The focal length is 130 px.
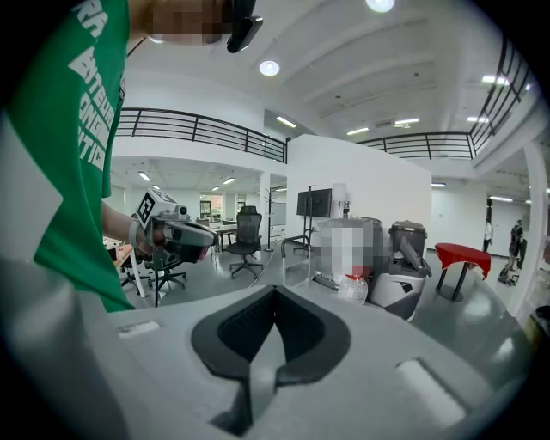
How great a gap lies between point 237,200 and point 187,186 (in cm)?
322.2

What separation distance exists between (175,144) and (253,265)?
10.311 ft

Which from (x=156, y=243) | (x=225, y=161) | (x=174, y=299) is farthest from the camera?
(x=225, y=161)

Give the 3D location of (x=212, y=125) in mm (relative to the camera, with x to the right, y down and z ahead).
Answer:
(-1680, -2554, 2763)

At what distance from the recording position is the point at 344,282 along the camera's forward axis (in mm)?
964

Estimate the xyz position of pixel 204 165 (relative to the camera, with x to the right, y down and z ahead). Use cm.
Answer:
(-194.9, -154.1, 313.0)

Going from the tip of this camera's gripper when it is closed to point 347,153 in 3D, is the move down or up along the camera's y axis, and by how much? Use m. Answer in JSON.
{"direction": "up", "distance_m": 1.679}

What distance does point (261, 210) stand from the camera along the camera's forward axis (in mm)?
3771

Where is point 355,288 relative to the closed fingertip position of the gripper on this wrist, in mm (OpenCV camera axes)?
(633, 475, 772)

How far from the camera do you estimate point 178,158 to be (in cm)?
235.9

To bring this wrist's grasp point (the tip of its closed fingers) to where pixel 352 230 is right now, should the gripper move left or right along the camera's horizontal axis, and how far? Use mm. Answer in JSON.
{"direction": "right", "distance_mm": 877}

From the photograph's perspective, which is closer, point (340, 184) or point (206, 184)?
point (340, 184)

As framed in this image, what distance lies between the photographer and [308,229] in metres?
3.387

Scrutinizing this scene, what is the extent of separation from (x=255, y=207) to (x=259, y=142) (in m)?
2.646

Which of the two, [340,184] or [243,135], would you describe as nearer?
[340,184]

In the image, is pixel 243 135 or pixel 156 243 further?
pixel 243 135

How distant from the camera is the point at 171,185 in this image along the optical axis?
17.809ft

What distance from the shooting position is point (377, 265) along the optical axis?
117.8 cm

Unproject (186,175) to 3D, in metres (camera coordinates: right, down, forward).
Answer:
(-3.392, -1.734, 4.166)

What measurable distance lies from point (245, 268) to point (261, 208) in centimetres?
193.9

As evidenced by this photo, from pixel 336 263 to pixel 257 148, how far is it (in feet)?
12.481

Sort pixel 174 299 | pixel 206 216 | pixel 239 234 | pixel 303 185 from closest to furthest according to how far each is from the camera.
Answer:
1. pixel 174 299
2. pixel 239 234
3. pixel 303 185
4. pixel 206 216

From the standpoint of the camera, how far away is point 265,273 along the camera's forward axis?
2.208m

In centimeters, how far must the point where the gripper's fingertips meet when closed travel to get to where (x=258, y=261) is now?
276.9

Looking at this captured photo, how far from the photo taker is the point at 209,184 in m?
5.765

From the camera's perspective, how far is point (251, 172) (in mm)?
4084

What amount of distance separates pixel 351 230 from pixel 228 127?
3865 millimetres
